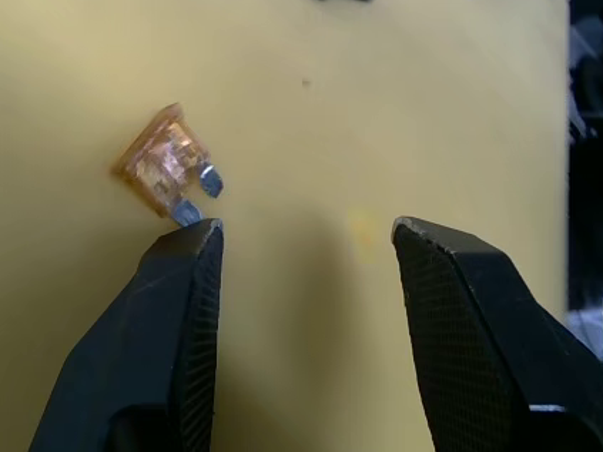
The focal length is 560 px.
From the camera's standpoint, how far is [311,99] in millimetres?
141

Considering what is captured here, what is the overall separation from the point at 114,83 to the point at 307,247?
0.052 metres

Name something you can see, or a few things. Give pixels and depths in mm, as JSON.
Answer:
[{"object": "amber fuse", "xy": [168, 166], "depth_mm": 105}]

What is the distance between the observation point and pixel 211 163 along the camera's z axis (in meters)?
0.113

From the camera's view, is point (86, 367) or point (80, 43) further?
point (80, 43)

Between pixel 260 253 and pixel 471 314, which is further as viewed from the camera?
pixel 260 253

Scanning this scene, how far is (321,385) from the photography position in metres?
0.104

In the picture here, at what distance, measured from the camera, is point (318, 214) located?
0.413ft

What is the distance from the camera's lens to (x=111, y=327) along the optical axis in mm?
64

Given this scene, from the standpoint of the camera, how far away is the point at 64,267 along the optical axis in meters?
0.088

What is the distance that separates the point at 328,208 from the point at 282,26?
0.056 meters

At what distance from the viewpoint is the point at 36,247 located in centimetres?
8.7

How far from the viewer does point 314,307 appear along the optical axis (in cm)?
11.3

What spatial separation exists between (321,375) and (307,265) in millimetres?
23

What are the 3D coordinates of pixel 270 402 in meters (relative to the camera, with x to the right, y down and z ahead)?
(-0.005, 0.030, 0.096)

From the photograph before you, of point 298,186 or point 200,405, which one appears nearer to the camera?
point 200,405

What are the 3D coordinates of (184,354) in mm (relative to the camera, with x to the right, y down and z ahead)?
(-13, 14, 63)
